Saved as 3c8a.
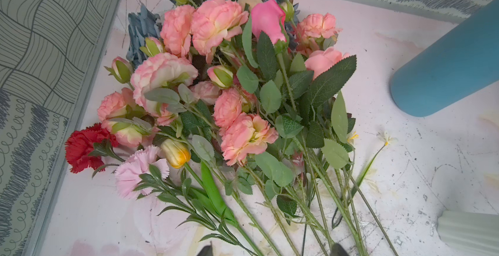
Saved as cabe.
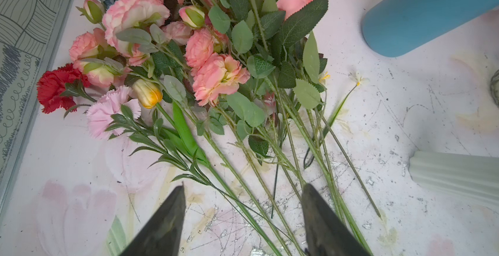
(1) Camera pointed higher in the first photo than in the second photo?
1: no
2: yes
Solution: 2: yes
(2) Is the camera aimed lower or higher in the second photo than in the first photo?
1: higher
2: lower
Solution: 2: lower
